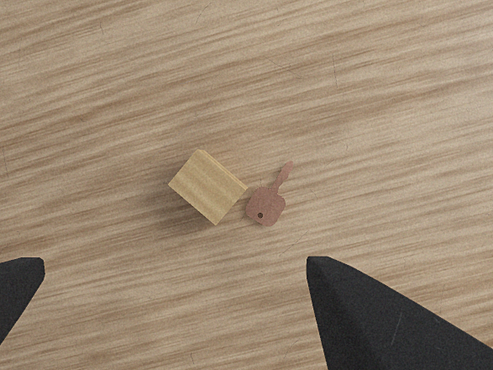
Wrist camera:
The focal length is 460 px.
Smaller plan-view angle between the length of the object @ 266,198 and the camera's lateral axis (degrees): 59
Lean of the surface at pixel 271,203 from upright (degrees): 90
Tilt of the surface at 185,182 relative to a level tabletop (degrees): 0
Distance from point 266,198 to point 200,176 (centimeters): 5.5
